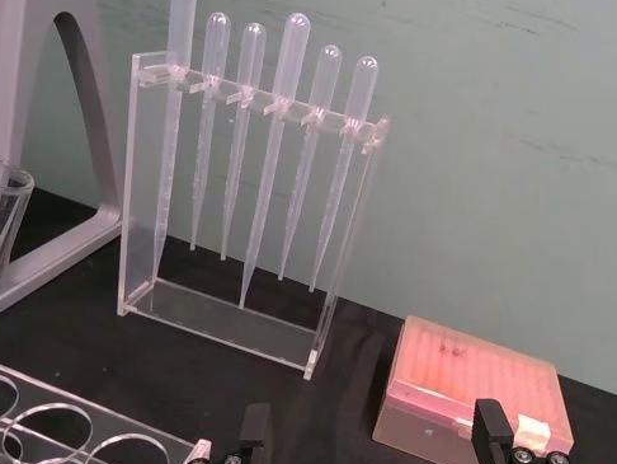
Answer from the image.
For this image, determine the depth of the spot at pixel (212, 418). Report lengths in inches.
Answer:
around 12.7 inches
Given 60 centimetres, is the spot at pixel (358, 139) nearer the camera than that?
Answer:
yes
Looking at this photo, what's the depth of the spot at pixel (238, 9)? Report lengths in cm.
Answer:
around 70.5 centimetres
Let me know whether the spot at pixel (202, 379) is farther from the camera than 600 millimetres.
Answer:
no
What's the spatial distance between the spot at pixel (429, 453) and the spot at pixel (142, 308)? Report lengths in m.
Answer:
around 0.238 metres
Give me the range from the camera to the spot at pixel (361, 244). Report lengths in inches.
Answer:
around 31.4 inches
